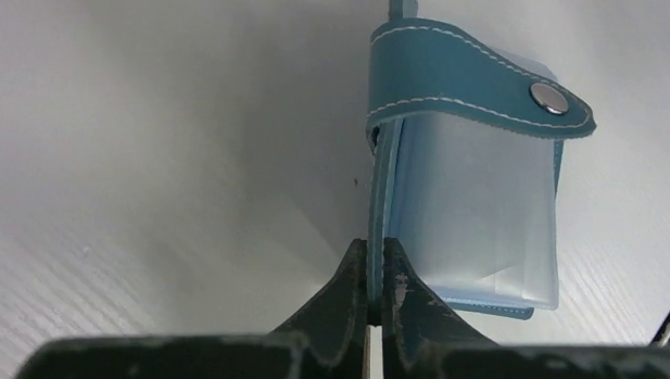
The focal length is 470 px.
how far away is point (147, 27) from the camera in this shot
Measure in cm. 15.4 cm
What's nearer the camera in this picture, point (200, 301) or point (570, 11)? point (200, 301)
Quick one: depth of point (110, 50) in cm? 15.0 cm
